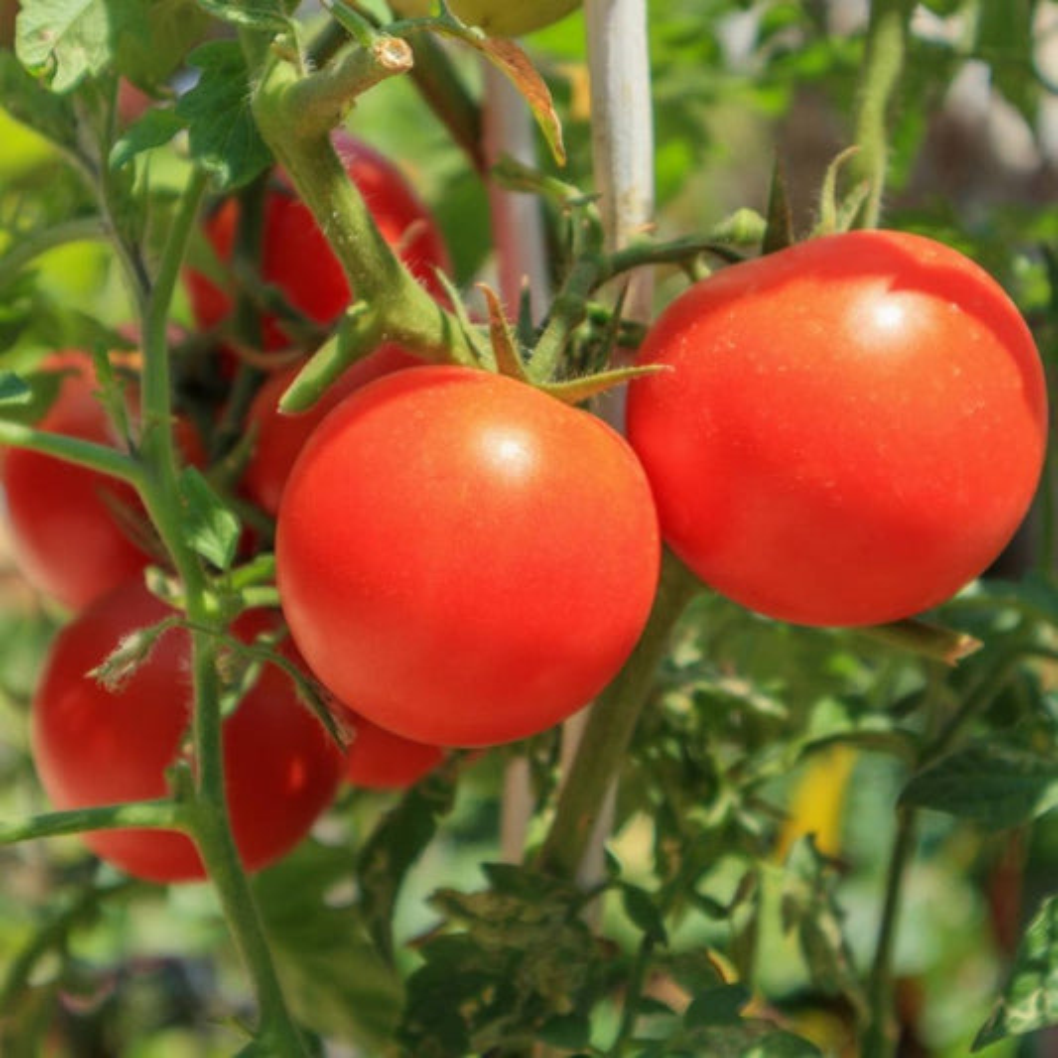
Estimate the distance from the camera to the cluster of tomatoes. 45.1 cm
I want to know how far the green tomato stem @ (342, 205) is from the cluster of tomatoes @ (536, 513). 6.0 cm
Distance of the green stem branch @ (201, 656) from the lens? 48.6 cm
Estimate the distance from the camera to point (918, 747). 59.5 cm
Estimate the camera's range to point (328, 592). 45.3 cm
